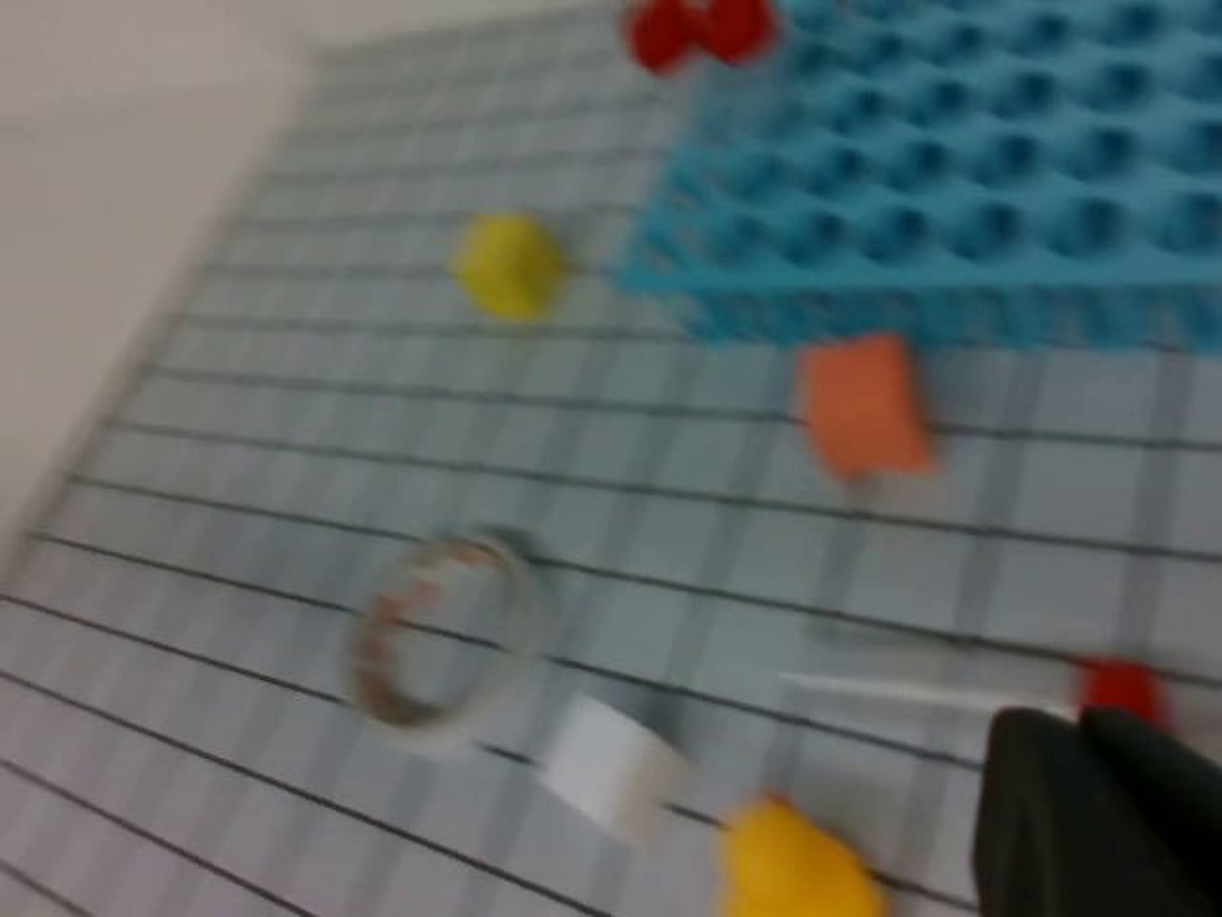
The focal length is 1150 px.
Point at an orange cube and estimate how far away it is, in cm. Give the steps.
Pixel: (867, 428)
Opposite edges: (847, 343), (877, 471)
Span in the image = √((877 - 847)² + (471 - 343)²) = 131 px
Physical span ≈ 4.7 cm
Depth = focal length · physical span / span in the image = 1150 · 4.7 / 131 = 41.3 cm
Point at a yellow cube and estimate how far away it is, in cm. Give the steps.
Pixel: (506, 262)
Opposite edges: (462, 240), (556, 287)
Span in the image = √((556 - 462)² + (287 - 240)²) = 105 px
Physical span ≈ 5.0 cm
Depth = focal length · physical span / span in the image = 1150 · 5.0 / 105 = 54.8 cm
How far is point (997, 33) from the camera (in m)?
0.443
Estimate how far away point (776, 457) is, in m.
0.443
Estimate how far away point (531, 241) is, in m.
0.543
